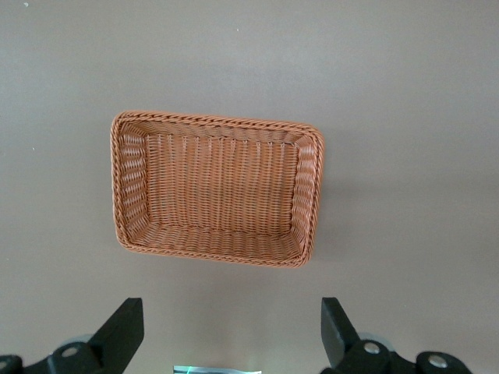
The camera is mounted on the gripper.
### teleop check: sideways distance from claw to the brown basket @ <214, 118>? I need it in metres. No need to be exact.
0.04 m left.

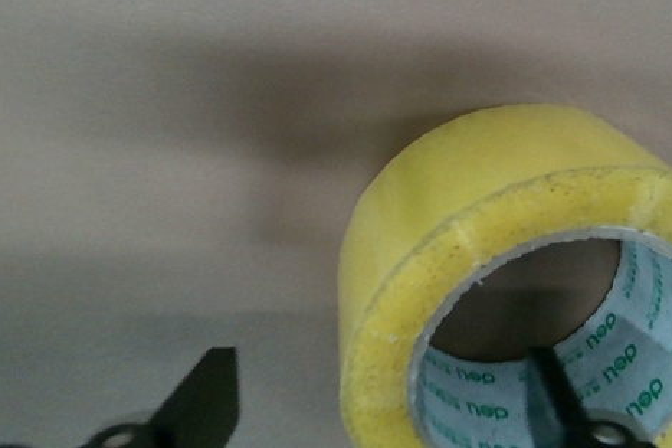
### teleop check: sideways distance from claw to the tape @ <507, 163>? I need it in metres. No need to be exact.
0.03 m right.

